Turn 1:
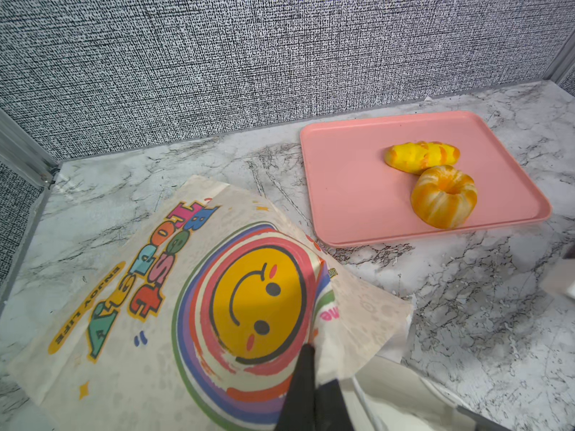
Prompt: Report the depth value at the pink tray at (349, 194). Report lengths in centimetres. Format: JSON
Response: {"estimate_cm": 39.5}

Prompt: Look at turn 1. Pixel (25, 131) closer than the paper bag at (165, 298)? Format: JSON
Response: {"estimate": false}

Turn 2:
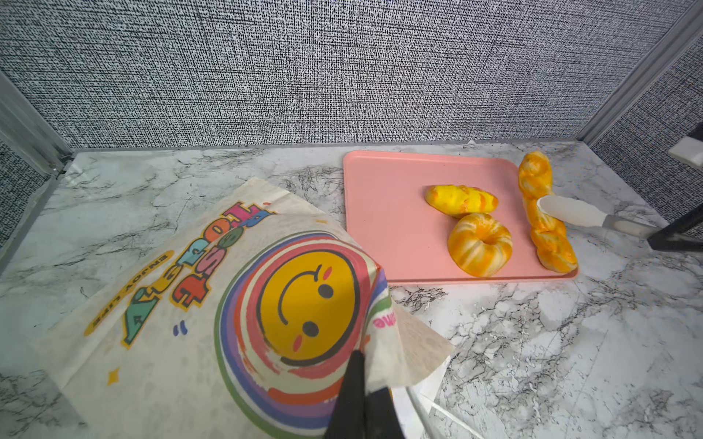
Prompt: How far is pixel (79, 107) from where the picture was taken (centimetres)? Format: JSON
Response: {"estimate_cm": 38.7}

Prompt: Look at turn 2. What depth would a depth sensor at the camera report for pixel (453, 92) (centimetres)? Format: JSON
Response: {"estimate_cm": 51.4}

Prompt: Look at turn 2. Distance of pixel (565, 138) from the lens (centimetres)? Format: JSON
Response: {"estimate_cm": 68.8}

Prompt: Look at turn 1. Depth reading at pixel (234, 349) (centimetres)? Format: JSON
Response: {"estimate_cm": 12.5}

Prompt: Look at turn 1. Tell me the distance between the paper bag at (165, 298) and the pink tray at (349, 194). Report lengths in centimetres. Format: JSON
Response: {"estimate_cm": 30.6}

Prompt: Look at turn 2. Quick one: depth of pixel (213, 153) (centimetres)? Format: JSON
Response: {"estimate_cm": 44.0}

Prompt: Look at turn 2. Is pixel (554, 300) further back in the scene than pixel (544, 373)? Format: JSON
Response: {"estimate": true}

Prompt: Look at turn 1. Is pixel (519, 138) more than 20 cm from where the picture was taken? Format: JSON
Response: {"estimate": true}

